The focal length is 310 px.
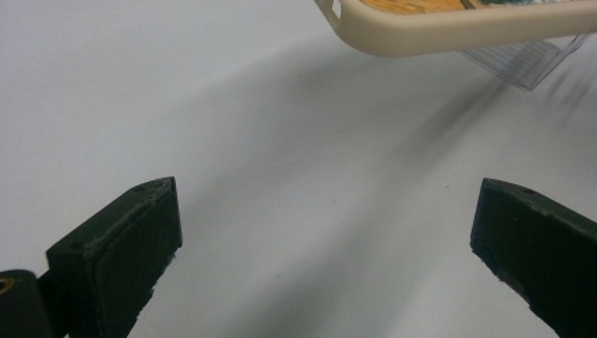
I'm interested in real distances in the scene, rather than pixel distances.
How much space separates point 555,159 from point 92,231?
272mm

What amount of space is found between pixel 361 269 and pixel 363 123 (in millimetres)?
100

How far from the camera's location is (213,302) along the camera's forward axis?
0.138m

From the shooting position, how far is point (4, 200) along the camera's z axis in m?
0.151

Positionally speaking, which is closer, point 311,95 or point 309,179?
point 309,179

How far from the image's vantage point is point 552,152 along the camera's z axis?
218 millimetres

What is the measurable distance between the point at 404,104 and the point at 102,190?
0.202 m

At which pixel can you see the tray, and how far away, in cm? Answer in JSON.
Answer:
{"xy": [524, 59], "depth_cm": 27.9}

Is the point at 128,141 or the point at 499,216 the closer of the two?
the point at 499,216

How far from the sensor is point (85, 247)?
0.056 m

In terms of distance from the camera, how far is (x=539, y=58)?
283mm

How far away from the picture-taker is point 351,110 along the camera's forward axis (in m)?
0.215

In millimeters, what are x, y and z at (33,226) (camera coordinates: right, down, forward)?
(-128, 27, 146)

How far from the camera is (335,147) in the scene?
19.5cm

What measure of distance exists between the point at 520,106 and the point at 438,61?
74mm

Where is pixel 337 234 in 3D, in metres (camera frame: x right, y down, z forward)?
(0.021, 0.035, 0.163)

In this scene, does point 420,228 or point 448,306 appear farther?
point 420,228

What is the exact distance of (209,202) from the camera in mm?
164
